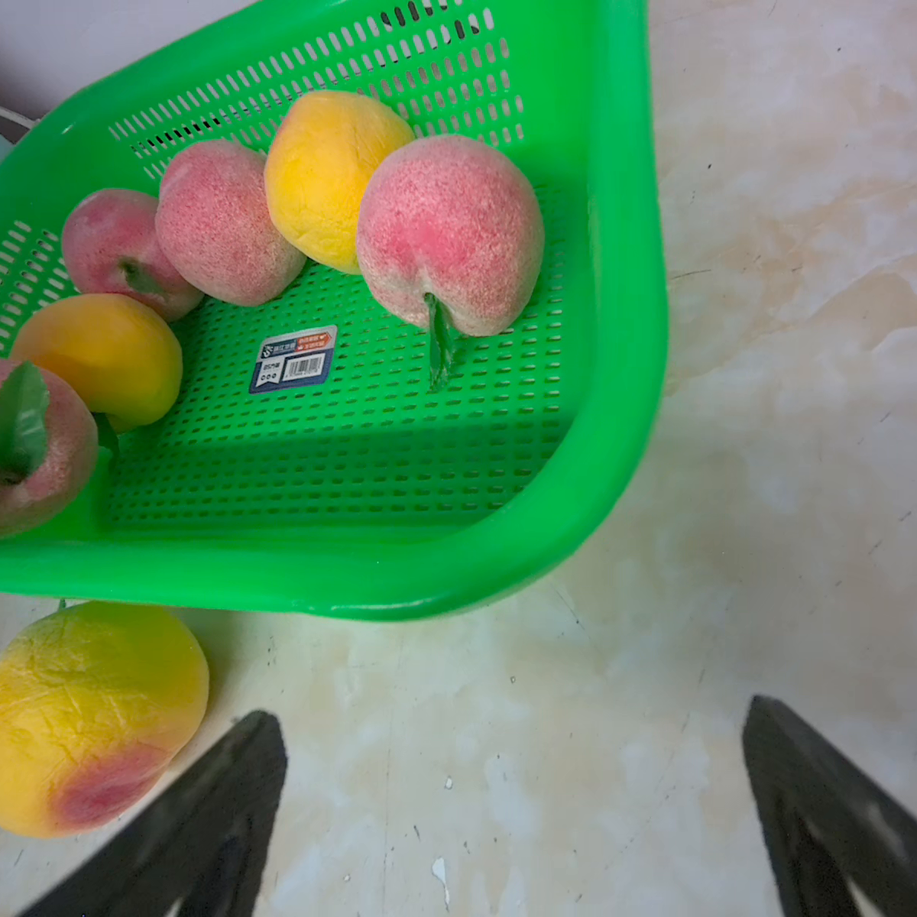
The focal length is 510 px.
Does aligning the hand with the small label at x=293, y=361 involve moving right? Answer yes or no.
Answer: No.
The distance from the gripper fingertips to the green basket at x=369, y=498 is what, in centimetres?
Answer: About 16.5 centimetres.
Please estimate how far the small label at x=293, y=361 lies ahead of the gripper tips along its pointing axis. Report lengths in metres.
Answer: About 0.218 metres.
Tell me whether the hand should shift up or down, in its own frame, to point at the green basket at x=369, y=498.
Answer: Down.
